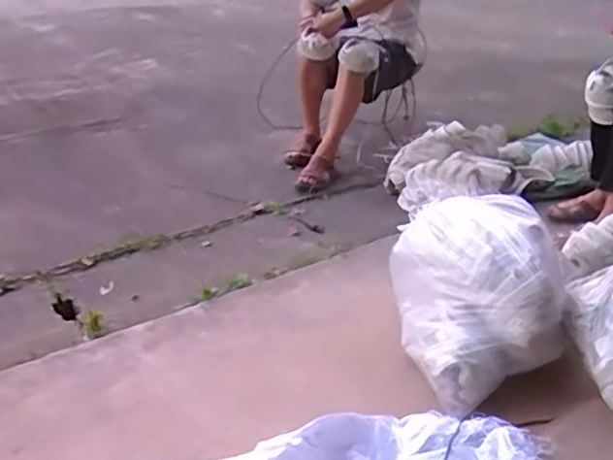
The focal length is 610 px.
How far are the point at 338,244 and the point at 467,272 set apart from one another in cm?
72.2

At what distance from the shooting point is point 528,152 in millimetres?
2307

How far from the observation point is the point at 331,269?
5.673ft

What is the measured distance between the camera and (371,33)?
9.115 feet

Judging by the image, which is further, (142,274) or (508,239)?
(142,274)

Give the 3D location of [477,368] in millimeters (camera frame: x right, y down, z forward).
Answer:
(318, 257, 1139)

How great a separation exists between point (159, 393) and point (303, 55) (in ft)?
5.405

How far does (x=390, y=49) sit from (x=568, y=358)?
67.00 inches

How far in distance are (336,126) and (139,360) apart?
1.462 meters

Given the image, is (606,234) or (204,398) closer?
(204,398)

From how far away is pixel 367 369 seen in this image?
129.7 centimetres

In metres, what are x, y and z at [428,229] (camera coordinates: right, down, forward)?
(0.279, -0.001, 1.404)

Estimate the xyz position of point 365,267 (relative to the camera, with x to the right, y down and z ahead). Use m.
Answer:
(0.162, 0.103, 1.695)

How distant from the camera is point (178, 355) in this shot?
1.348 metres

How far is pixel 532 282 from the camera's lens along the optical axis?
3.760 feet

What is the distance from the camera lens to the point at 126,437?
112.3 cm

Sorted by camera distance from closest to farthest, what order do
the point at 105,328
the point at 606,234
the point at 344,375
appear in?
the point at 344,375
the point at 105,328
the point at 606,234

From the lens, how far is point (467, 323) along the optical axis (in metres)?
1.200

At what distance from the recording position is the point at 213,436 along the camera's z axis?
1.146 m

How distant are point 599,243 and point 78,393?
1343 mm

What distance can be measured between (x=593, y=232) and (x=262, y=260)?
0.920m

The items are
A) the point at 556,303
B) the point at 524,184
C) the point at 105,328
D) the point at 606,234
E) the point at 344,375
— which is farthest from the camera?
the point at 524,184

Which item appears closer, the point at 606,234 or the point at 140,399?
the point at 140,399
